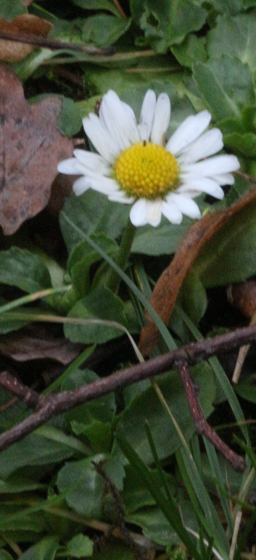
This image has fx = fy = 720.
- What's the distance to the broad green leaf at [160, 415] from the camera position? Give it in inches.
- Roughly 3.9 inches.
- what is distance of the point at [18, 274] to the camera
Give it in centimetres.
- The camera is 10.4 centimetres from the point at [18, 274].
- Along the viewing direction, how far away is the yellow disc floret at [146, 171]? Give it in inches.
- The depth is 3.7 inches.
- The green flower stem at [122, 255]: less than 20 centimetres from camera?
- yep
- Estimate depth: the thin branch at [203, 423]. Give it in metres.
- Close to 0.085 metres.
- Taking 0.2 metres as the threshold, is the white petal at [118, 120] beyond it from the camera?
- nope
